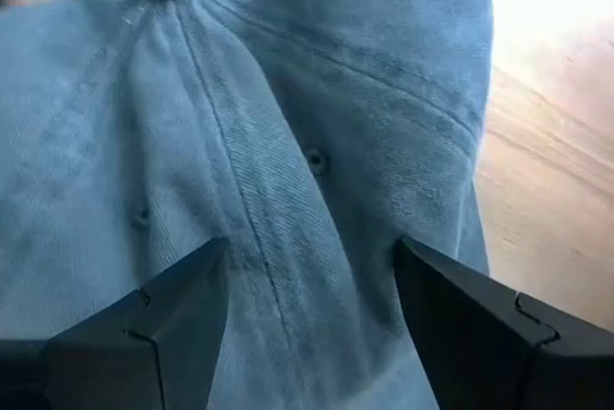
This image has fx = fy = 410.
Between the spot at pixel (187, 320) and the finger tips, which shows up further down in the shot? The spot at pixel (187, 320)
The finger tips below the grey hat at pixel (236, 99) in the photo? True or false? True
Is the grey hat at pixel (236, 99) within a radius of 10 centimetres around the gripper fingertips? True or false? True
